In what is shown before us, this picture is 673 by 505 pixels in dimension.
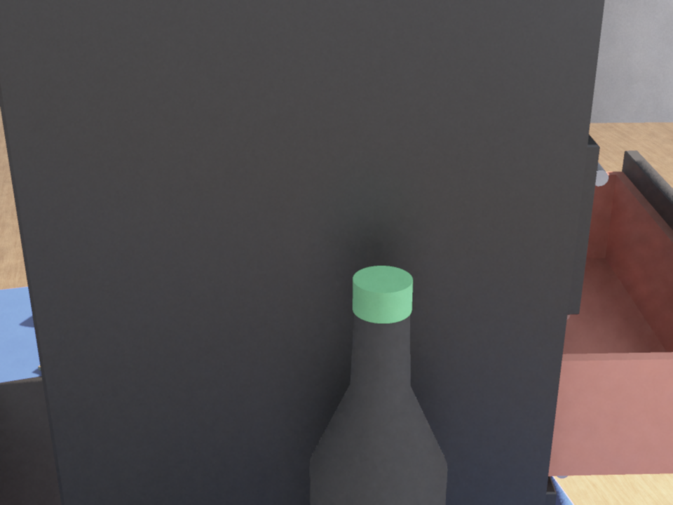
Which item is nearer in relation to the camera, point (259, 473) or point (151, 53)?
point (151, 53)

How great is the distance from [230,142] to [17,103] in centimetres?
10.8

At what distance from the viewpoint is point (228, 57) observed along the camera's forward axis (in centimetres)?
47.5

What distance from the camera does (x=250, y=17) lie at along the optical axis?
0.47 metres

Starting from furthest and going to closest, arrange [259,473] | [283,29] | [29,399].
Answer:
[29,399]
[259,473]
[283,29]

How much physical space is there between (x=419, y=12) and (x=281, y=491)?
0.30 metres

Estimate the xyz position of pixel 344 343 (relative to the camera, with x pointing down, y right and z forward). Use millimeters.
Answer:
(52, 5, 547)

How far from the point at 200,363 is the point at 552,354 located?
20.3 cm

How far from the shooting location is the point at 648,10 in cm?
48.8

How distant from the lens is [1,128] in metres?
4.50

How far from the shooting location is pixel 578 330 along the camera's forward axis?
0.78m

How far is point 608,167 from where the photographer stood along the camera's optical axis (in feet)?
13.27

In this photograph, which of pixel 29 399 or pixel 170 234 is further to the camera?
pixel 29 399

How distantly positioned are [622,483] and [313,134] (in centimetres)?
190.7

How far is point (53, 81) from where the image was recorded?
47.7cm

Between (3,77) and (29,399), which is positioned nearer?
(3,77)

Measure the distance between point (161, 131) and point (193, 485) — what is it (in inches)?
8.87

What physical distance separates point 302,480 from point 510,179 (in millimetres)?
225

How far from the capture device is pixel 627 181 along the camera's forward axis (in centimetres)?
84.6

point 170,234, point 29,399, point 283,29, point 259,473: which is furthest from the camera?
point 29,399

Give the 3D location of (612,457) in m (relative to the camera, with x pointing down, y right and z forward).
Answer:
(0.130, 0.175, 0.609)

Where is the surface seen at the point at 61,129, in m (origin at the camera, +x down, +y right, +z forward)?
(-0.062, -0.140, 0.488)

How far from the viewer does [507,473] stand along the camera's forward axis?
590 mm
